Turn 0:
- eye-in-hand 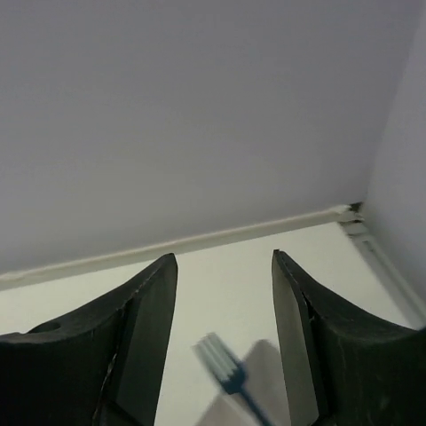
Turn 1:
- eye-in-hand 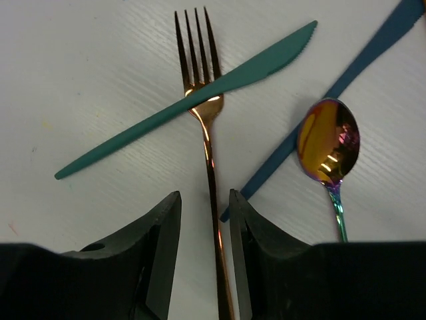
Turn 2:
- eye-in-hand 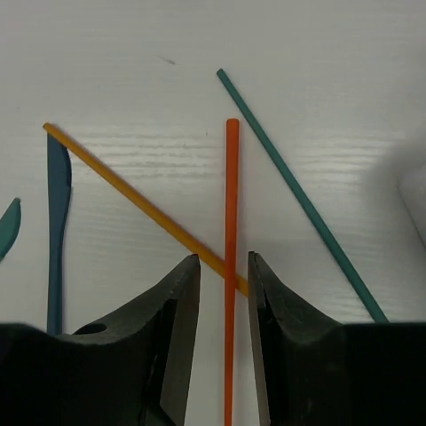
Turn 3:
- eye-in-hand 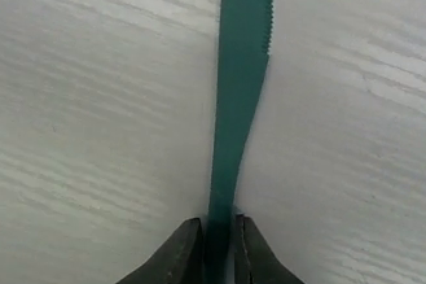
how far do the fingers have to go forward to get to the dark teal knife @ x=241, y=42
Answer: 3.2 centimetres
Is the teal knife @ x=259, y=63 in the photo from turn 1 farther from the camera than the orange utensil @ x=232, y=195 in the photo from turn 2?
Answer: no
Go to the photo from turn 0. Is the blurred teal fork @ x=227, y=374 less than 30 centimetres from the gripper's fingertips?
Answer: yes
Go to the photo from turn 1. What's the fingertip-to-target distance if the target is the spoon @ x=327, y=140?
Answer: 7.3 centimetres
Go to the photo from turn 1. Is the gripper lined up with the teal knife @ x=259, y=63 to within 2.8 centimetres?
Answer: no
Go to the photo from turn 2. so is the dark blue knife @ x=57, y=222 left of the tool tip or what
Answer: yes
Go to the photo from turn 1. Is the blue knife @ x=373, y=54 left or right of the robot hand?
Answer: right
